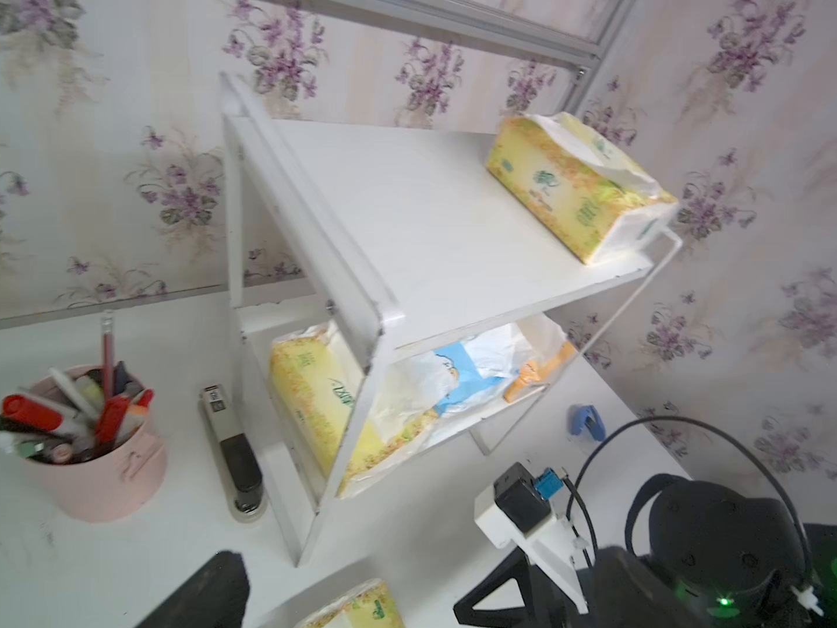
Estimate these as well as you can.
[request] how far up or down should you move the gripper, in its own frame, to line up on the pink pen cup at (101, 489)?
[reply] down by 167 mm
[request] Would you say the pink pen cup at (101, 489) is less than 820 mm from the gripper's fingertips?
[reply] yes
